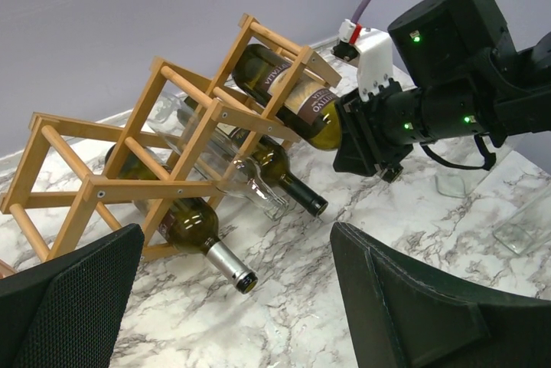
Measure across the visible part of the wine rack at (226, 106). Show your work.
True size ≈ 43.5 cm
Opposite edges: (11, 215), (329, 65)
Size in pixels = sqrt((329 - 11)^2 + (215 - 65)^2) = 352 px
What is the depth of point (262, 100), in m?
0.488
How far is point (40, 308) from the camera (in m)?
0.076
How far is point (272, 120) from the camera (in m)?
0.450
